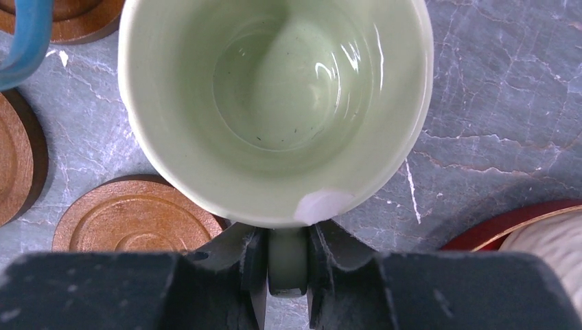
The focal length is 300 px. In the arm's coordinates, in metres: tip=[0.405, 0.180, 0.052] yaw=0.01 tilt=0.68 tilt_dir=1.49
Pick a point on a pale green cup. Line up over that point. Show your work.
Pale green cup: pixel (274, 103)
Spot straight below the gripper: (286, 199)
Gap right in the picture ≈ -0.005 m
Gap up in the picture ≈ 0.047 m
Picture right, in the arm's axes = (cos(yaw), sin(yaw)) = (cos(0.01), sin(0.01)) = (1.000, 0.010)
Picture up, in the arm's axes = (-sin(yaw), cos(yaw)) = (-0.010, 1.000)
Move = gap right × picture right + gap up × picture up = -0.005 × (1.000, 0.010) + 0.047 × (-0.010, 1.000) = (-0.005, 0.047) m
Target = tip + move = (0.405, 0.180) + (-0.005, 0.047) = (0.400, 0.227) m
Distance to move = √((-0.005)² + 0.047²) = 0.047 m
Lined up already (within 0.02 m)? 0.047 ≥ 0.02, so no
